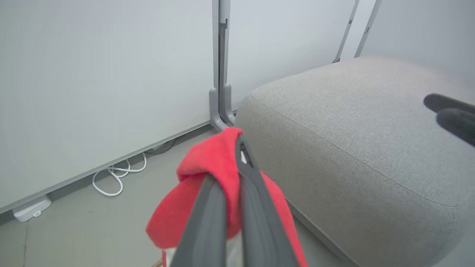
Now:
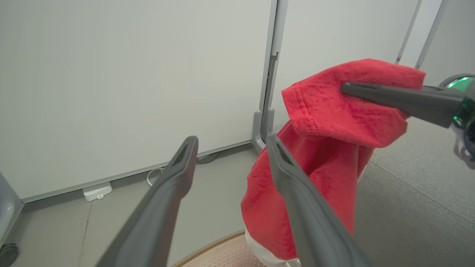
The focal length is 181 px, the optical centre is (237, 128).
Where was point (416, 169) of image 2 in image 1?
[372, 145]
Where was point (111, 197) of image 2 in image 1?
[50, 211]
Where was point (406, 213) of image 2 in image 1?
[364, 192]
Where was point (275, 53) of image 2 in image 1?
[224, 20]
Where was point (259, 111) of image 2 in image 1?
[214, 89]
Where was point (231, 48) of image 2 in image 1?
[168, 15]
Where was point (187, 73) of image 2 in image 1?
[113, 53]
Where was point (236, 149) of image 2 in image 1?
[195, 132]
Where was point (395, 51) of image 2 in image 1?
[347, 14]
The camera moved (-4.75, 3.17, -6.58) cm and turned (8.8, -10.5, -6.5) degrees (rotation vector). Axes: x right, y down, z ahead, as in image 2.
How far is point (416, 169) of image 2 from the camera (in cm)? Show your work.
Same point in image 1: (372, 145)
Lens distortion: too large to triangulate
Depth ≈ 34.8 cm
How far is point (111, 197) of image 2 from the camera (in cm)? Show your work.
Same point in image 1: (50, 211)
Lens distortion: too large to triangulate
Depth ≈ 67.2 cm
